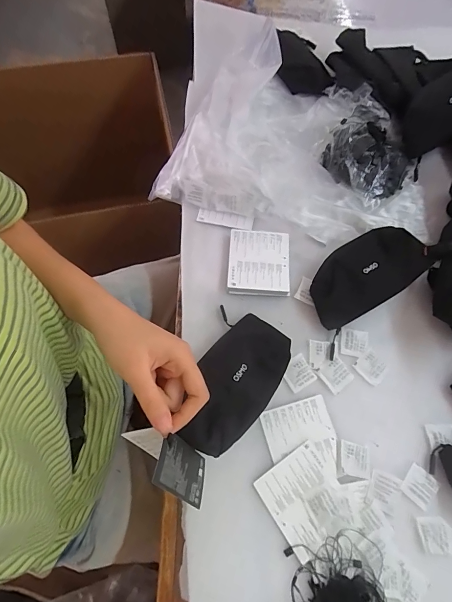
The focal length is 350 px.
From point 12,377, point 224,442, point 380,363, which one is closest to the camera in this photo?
point 12,377

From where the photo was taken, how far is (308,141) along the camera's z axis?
577 millimetres

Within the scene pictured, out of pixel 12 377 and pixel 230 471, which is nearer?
pixel 12 377

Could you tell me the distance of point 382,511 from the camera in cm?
41.5

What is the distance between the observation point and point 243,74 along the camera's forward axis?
612 millimetres

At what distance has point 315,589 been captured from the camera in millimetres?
383

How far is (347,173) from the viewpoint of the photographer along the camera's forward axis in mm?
564

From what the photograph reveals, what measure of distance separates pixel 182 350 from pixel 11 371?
0.415 ft

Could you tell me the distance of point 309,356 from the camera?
1.578 feet

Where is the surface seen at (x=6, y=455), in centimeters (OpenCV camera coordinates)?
(-15.5, 10.9, 24.5)

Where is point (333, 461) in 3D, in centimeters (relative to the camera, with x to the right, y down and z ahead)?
(13.5, 20.3, 43.7)

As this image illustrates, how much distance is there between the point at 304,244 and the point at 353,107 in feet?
0.819

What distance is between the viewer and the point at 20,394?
25.5 cm

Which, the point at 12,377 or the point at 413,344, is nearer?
the point at 12,377

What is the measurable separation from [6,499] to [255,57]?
0.693 metres

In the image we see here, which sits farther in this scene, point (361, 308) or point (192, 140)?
point (192, 140)

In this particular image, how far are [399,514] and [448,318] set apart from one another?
0.819 feet

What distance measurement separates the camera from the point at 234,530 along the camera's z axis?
402 mm

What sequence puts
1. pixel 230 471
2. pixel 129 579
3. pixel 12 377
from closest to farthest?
pixel 12 377, pixel 230 471, pixel 129 579

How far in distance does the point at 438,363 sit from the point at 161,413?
405 millimetres

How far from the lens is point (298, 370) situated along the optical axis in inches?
18.57

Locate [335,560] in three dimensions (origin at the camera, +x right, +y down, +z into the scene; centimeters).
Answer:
(12.3, 29.1, 39.0)

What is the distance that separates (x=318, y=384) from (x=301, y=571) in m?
0.210
